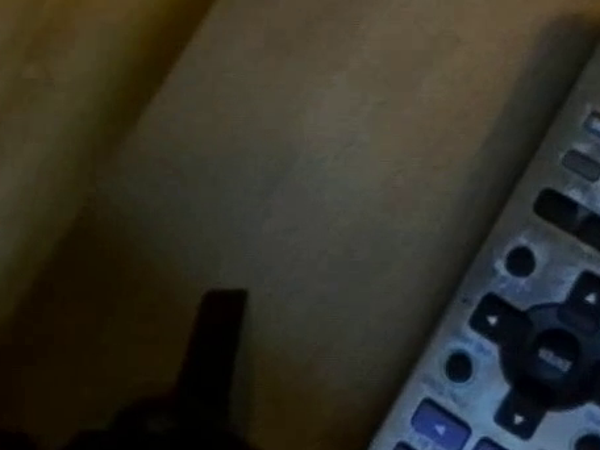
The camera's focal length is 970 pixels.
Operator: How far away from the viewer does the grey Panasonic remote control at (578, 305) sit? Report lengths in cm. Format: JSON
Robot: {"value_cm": 20.3}
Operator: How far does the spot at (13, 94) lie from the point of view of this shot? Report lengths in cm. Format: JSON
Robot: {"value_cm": 9.3}
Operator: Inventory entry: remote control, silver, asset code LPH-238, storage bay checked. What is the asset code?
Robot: LPH-238
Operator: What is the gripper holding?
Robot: The gripper doesn't appear to be holding anything.
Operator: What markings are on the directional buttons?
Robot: They are marked with small, light-coloured arrows.
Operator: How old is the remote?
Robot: Can't tell from the photo.
